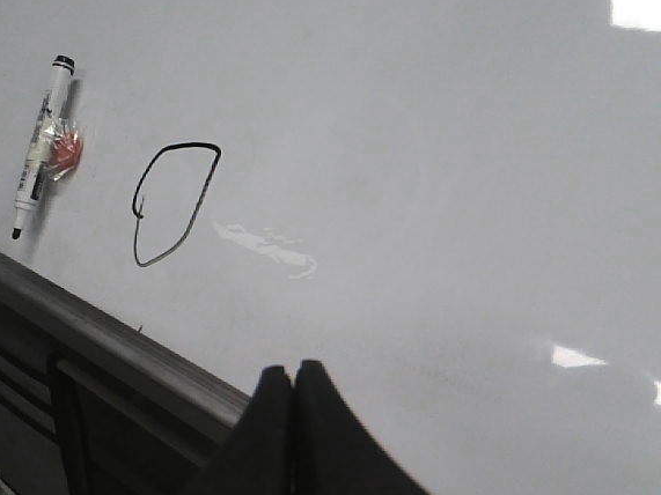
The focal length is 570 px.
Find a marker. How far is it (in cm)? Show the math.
Location: (63, 67)
Endpoints: (15, 239), (66, 57)
Span in the image = √((66 - 15)² + (239 - 57)²) = 189 px
Actual span ≈ 13.7 cm
Distance from the camera = focal length × actual span / span in the image = 570 × 13.7 / 189 = 41.3 cm
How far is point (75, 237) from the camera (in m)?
0.405
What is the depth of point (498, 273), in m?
0.265
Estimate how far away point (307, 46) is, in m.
0.342
